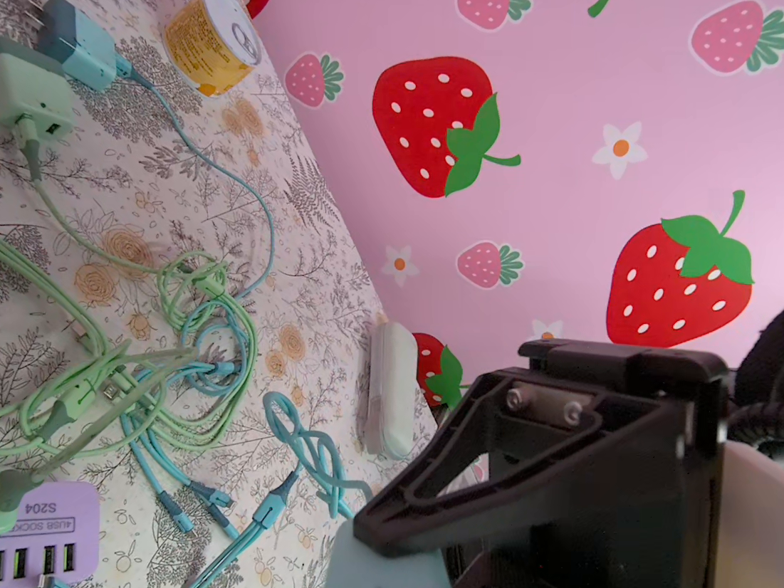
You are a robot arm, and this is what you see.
Please work out how wide the yellow can located at (209,33) is. In mm, please. No need to be exact. Use a full sentence. -> The true width of the yellow can located at (209,33) is 92 millimetres.
I need to know which is nearer the camera, the yellow can located at (209,33) or the purple power strip located at (58,522). Use a full sentence. -> Weighing the yellow can located at (209,33) against the purple power strip located at (58,522) for camera distance, the nearer is the purple power strip.
Give the 3D distance separating the purple power strip located at (58,522) and the yellow can located at (209,33). In mm, please. No need to be exact. Use a full sentence. -> The real-world distance between the purple power strip located at (58,522) and the yellow can located at (209,33) is approximately 423 millimetres.
